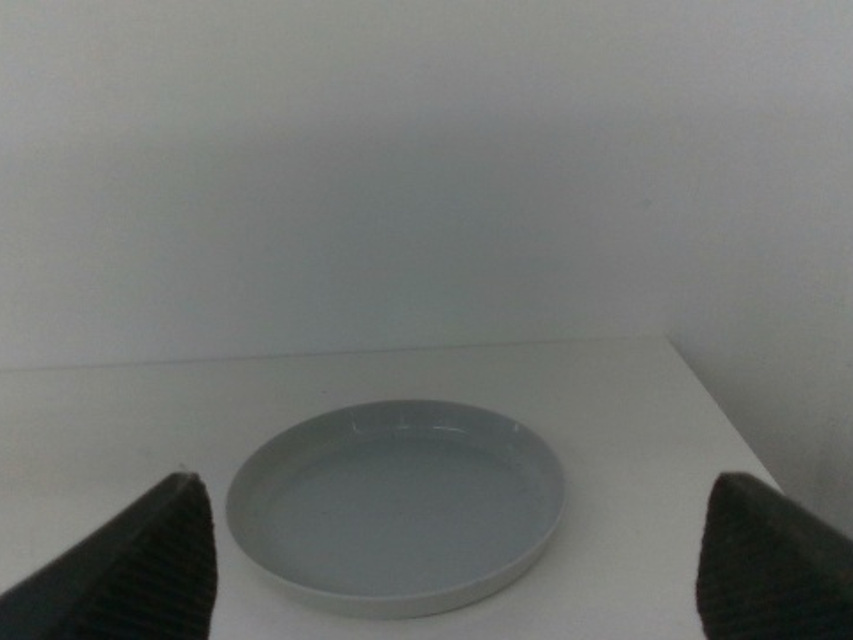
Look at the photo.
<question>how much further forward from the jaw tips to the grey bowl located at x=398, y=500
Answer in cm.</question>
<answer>For the fingertips to be even with the grey bowl located at x=398, y=500, the arm must advance 29.6 centimetres.</answer>
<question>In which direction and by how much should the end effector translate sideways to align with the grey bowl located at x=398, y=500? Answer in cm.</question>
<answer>Laterally, the grey bowl located at x=398, y=500 lies away from the gripper tips by 1.8 centimetres left.</answer>
